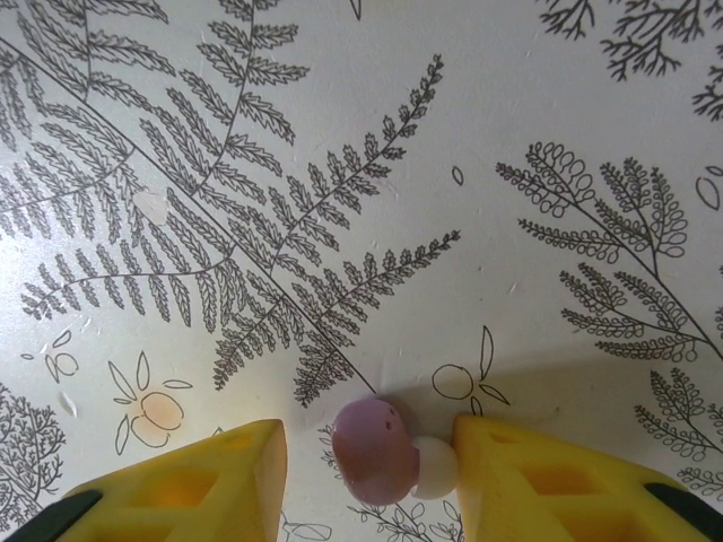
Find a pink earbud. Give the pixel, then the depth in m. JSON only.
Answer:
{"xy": [371, 449], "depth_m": 0.082}

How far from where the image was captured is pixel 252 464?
0.232 ft

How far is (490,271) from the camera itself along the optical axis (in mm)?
79

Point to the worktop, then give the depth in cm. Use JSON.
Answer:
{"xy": [339, 169], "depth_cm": 7.7}

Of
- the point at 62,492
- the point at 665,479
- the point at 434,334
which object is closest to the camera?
the point at 665,479

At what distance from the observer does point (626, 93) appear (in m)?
0.066

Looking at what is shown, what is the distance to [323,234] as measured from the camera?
0.266 feet

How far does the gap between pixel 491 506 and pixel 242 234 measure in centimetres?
6.3

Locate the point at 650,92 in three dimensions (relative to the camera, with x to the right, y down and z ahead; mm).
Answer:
(43, -27, 66)

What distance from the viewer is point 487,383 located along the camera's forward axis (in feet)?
0.286

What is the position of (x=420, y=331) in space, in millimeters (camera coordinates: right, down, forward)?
(11, 12, 85)

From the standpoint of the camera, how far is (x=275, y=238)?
0.271 ft

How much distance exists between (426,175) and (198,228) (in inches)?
1.74

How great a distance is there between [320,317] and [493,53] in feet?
0.181

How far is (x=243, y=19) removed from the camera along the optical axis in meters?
0.070

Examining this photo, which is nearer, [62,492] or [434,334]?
[434,334]

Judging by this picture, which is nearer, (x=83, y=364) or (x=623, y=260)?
(x=623, y=260)

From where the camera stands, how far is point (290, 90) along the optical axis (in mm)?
73

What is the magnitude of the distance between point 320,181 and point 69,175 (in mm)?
50
